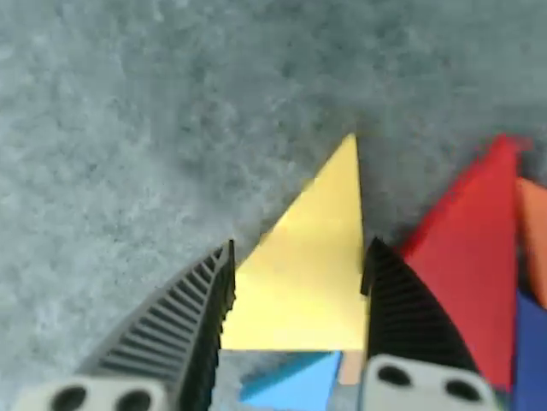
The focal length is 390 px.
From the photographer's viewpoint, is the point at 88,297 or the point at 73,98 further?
the point at 88,297

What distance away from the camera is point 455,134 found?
12.1cm

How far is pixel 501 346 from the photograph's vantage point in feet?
0.453

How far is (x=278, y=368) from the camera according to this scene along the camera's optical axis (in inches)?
6.04

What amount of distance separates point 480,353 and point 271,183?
0.316 ft

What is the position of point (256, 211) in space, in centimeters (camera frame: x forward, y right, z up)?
(13.2, -0.5, -0.2)

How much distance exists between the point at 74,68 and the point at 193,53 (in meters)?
0.037

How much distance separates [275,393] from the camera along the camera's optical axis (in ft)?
0.489

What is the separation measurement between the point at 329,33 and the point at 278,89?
0.021 m

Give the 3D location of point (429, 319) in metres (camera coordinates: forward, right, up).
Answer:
(0.091, 0.037, -0.026)

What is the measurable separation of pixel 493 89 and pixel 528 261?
0.060 metres

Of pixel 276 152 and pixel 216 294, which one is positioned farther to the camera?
pixel 276 152

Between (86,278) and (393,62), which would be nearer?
(393,62)

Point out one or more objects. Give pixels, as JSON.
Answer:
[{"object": "yellow triangle", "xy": [329, 218]}]

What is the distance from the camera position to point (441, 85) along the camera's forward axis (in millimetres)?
117

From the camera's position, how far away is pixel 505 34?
0.366 ft

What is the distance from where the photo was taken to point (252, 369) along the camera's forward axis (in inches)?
6.10

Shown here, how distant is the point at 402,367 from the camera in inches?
2.98
